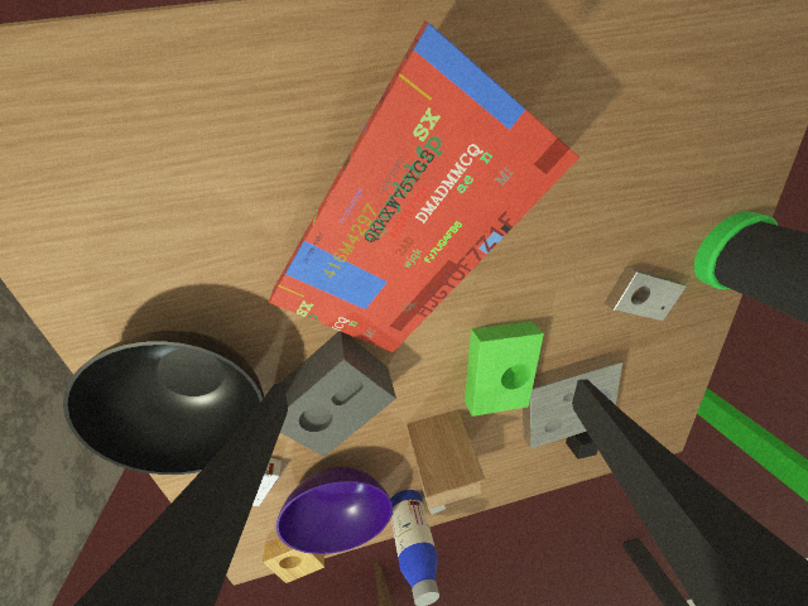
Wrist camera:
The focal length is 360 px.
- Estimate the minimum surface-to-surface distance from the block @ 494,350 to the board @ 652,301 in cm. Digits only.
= 9.3
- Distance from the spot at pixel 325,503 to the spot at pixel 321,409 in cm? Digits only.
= 20.8
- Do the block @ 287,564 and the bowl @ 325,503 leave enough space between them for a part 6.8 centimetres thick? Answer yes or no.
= No
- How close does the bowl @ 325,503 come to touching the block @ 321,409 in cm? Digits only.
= 4.8
